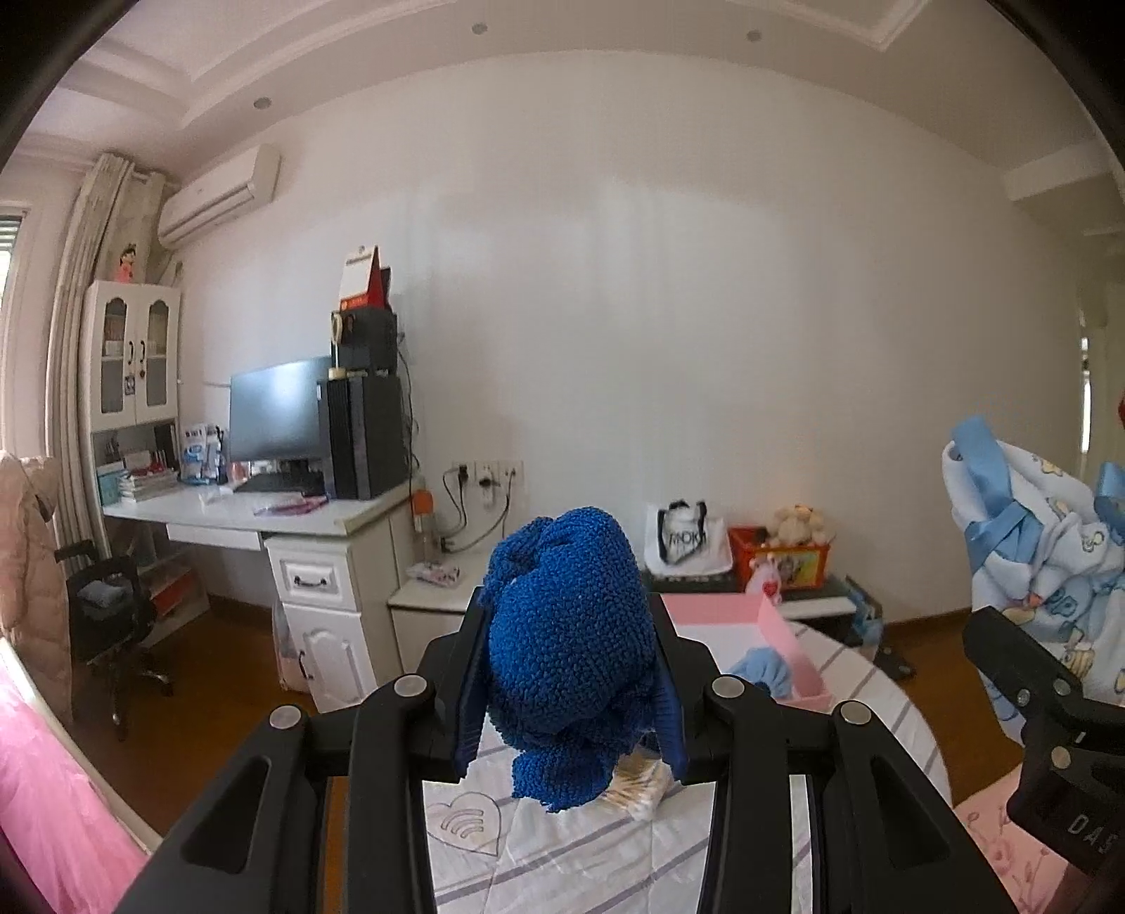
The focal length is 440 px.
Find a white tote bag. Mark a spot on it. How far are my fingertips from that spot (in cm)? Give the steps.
Where the fingertips would meet: at (567, 608), depth ≈ 13.1 cm
White tote bag: at (685, 541), depth ≈ 150.5 cm
Forward = object depth − fingertip depth = 150.5 − 13.1 = 137.4 cm
Right of the fingertips ≈ 41.4 cm
Down from the fingertips ≈ 13.0 cm
Total distance = √(forward² + right² + down²) = √(137.4² + 41.4² + 13.0²) = 144.1 cm
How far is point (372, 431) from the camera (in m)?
1.32
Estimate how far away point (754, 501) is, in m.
1.64
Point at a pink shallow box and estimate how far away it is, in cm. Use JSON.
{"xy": [732, 623], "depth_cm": 61.0}
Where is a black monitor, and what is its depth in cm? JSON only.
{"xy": [271, 401], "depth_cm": 149.7}
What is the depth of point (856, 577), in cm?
168.9
